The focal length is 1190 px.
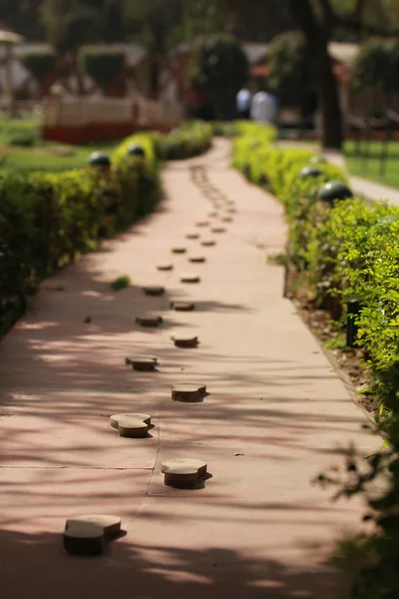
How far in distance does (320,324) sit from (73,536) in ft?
17.1

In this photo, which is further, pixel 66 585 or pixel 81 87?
pixel 81 87

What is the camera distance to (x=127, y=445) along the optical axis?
18.2ft

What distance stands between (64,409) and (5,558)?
2.14 metres

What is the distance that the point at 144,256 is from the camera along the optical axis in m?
12.9

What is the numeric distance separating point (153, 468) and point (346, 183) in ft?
26.2

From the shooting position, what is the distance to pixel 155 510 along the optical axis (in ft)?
15.0

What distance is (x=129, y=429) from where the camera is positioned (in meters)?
5.66

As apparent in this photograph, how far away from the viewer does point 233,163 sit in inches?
1195

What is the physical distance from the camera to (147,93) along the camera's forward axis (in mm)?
76875

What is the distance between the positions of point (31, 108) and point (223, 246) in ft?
198

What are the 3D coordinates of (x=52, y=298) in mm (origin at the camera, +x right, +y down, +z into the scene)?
(-1227, -12, 9930)

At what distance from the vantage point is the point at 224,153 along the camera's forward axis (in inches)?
1489

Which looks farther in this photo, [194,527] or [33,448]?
[33,448]

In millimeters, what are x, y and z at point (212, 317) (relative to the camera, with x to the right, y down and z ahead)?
(103, 141, 9078)

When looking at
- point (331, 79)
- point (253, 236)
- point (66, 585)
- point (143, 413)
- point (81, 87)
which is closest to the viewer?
point (66, 585)

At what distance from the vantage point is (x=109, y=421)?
19.5ft

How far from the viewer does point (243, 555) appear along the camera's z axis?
162 inches

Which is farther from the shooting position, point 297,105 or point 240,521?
point 297,105

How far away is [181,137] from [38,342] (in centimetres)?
2777

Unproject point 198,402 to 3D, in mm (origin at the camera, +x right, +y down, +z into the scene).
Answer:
(-8, 554, 6395)

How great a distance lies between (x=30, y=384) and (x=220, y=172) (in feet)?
72.8

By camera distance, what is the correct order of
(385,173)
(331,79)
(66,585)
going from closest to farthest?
(66,585) < (385,173) < (331,79)
